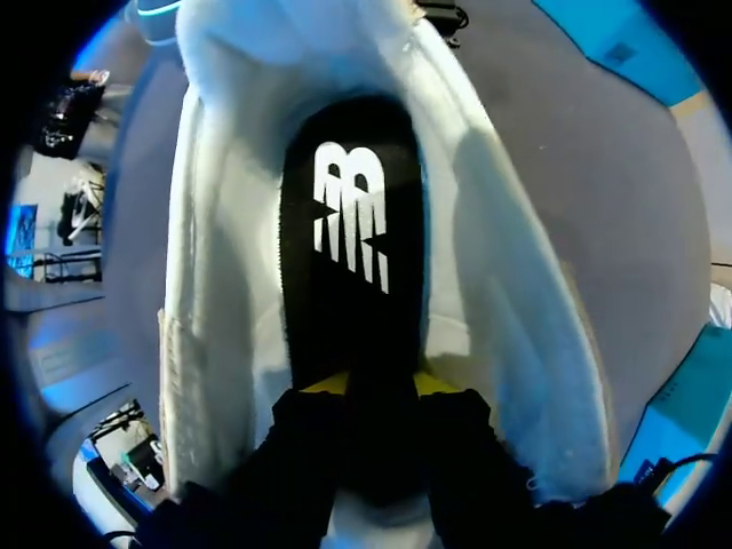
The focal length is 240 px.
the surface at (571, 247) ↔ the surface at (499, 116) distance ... 9.6 cm
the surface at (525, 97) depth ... 10.9 cm
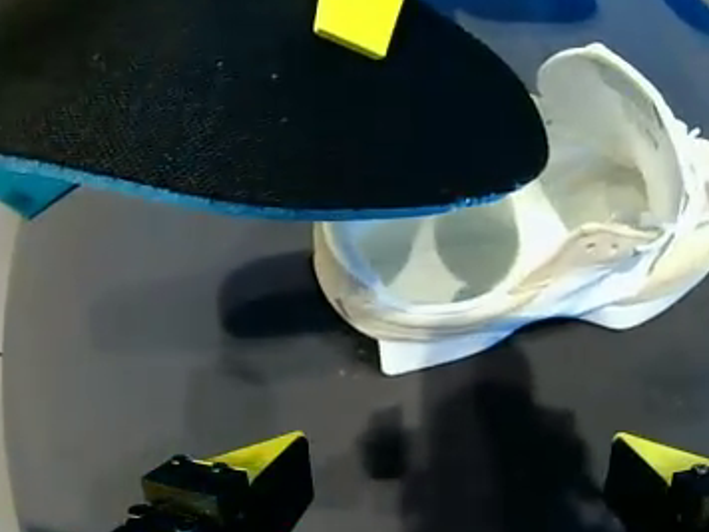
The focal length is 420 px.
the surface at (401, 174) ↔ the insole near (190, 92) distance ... 4.9 cm
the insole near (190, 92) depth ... 7.4 cm
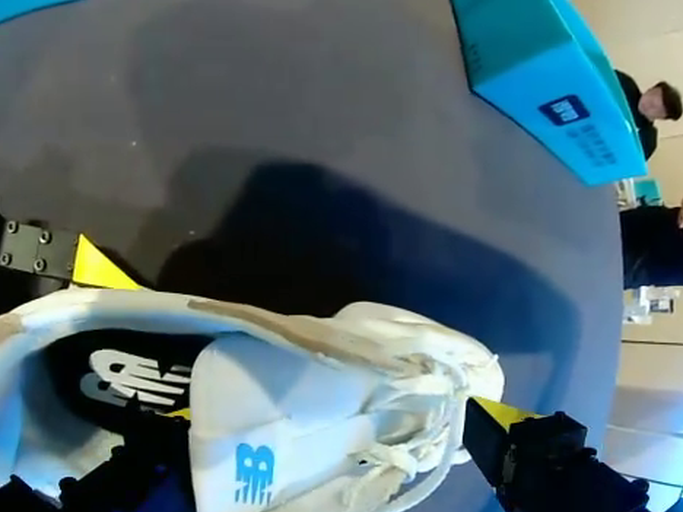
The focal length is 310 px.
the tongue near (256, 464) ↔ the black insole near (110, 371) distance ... 8.1 cm
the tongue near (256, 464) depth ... 7.1 cm
